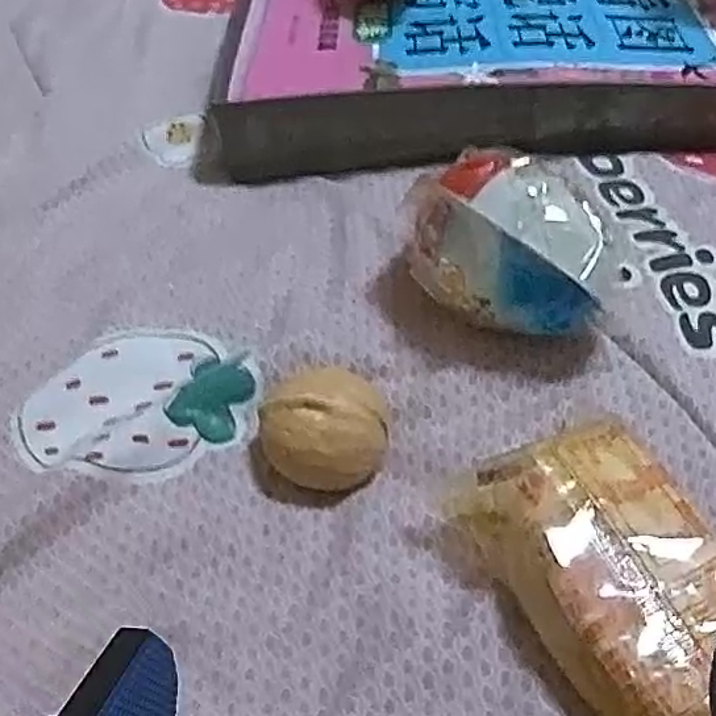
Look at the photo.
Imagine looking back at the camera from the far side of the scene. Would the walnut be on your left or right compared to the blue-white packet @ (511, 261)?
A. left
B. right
B
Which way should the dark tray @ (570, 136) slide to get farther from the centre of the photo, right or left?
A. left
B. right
B
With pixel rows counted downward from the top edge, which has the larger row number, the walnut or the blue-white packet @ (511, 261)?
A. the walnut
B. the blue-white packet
A
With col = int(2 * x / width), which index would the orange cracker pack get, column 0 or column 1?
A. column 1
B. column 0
A
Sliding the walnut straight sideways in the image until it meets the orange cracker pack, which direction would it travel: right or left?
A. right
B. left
A
